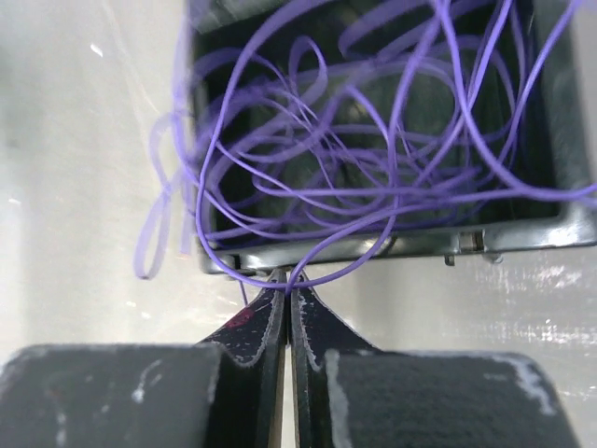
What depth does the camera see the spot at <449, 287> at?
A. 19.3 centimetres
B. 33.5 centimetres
A
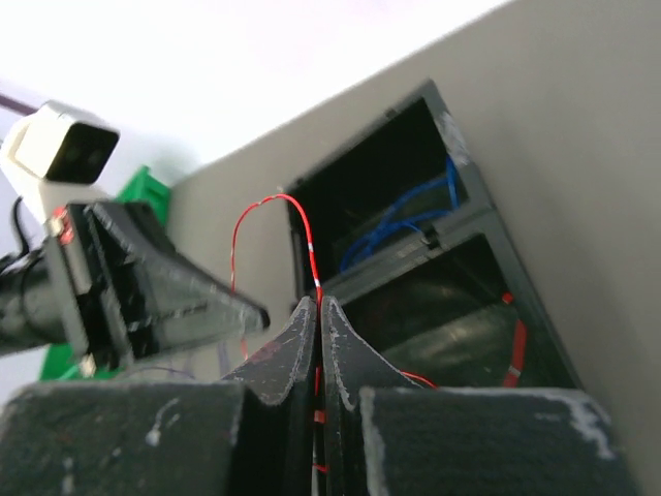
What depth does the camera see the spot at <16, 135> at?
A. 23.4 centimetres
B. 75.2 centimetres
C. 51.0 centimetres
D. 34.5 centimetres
A
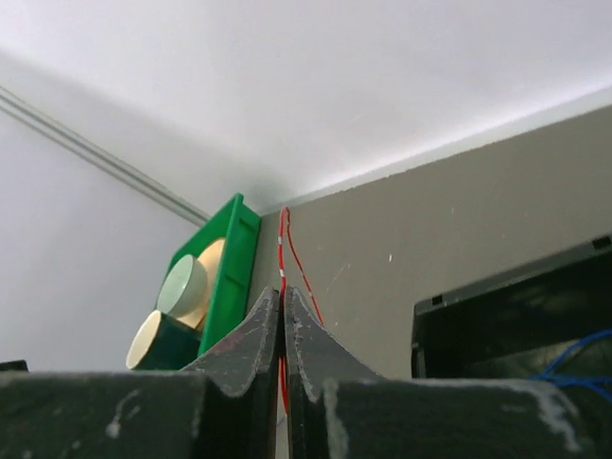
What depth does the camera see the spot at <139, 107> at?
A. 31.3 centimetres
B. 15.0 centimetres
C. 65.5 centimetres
C
